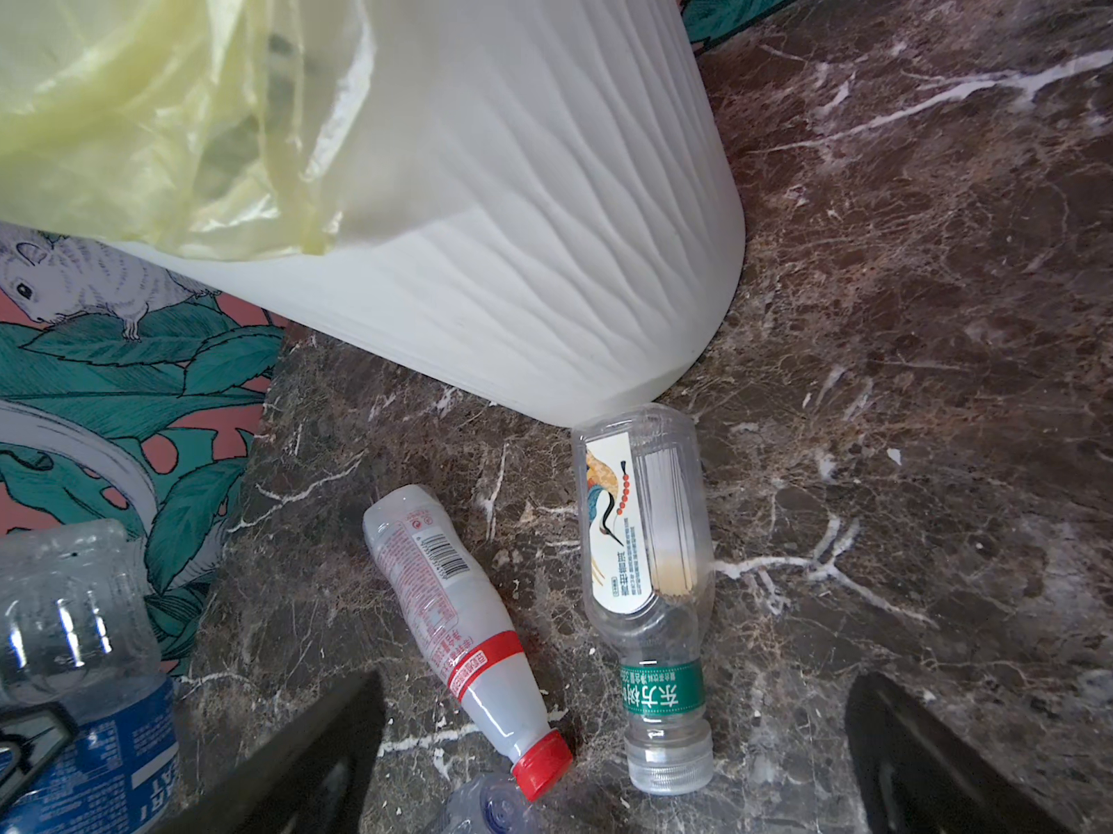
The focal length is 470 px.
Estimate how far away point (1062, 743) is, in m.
0.170
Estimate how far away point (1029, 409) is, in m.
0.202
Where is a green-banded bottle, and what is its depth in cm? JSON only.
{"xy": [644, 548], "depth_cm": 21.4}
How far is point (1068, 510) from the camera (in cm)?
18.7
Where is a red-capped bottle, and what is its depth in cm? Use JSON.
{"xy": [449, 600], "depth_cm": 28.3}
